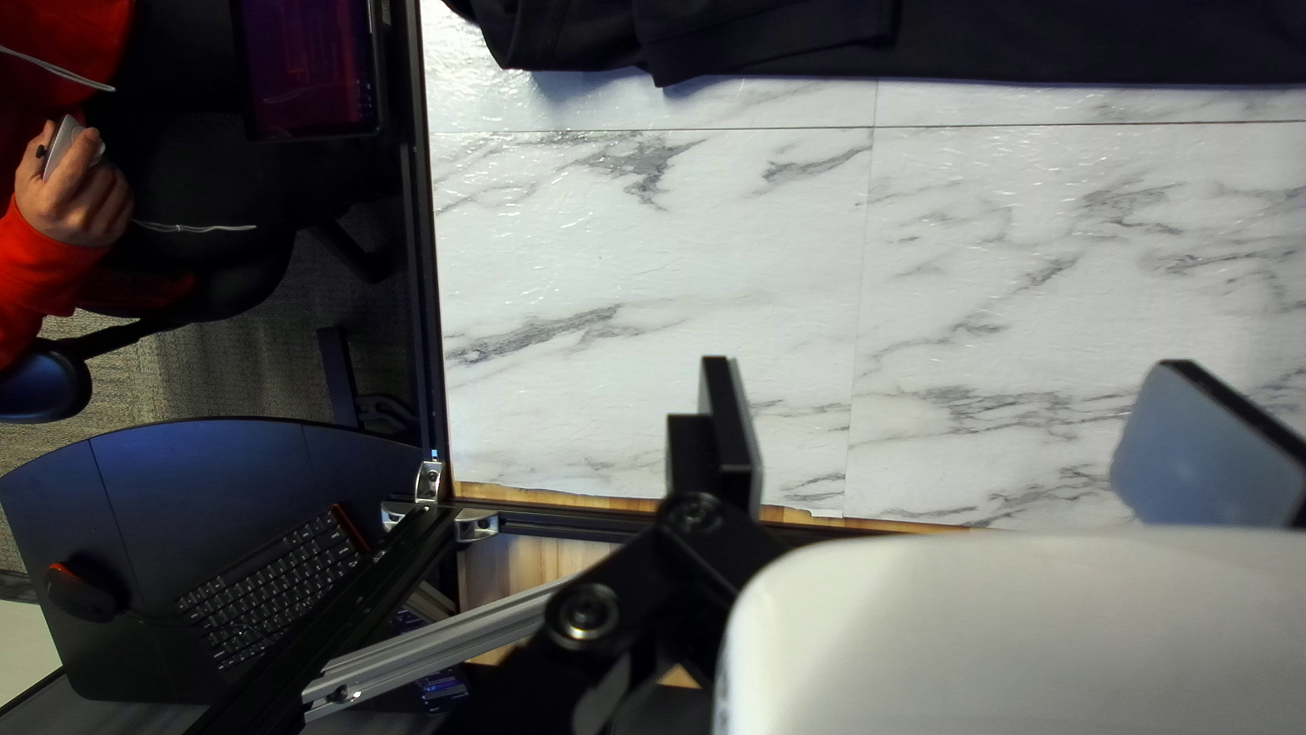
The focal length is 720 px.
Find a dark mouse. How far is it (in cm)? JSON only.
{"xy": [79, 593], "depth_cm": 92.3}
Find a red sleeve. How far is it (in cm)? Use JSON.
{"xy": [47, 266], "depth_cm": 69.9}
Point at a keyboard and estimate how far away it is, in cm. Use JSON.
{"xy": [269, 588], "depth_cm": 86.5}
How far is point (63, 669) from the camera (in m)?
1.000
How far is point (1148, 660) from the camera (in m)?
0.066
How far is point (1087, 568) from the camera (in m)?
0.076
